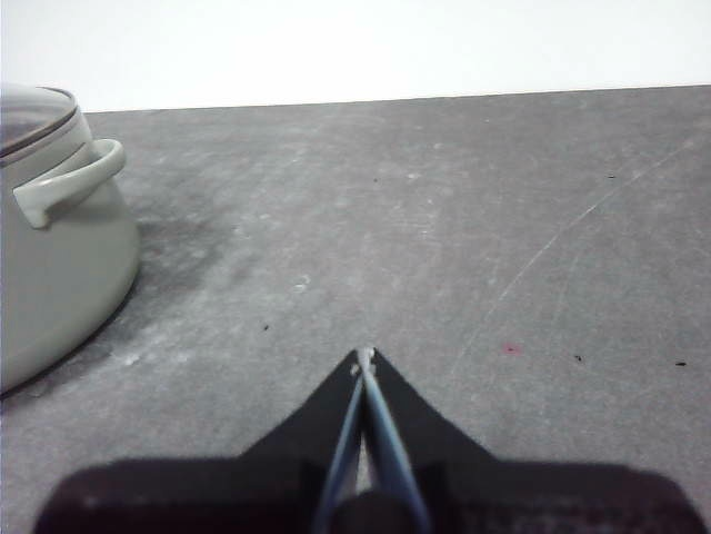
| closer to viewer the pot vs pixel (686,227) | the pot |
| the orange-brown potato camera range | not visible |
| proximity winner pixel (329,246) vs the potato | not visible |
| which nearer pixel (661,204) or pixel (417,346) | pixel (417,346) |
